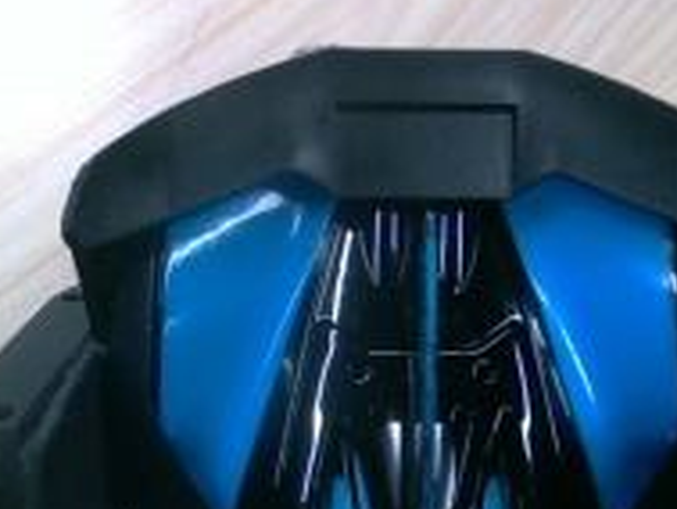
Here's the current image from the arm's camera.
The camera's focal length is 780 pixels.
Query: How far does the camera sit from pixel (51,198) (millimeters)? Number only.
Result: 246
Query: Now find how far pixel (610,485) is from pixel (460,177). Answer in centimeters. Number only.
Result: 3.4
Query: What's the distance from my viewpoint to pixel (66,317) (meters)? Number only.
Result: 0.086
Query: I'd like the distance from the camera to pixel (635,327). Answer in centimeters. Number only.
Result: 7.5
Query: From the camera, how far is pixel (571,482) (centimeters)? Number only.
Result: 7.6
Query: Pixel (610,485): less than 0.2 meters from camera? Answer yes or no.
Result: Yes
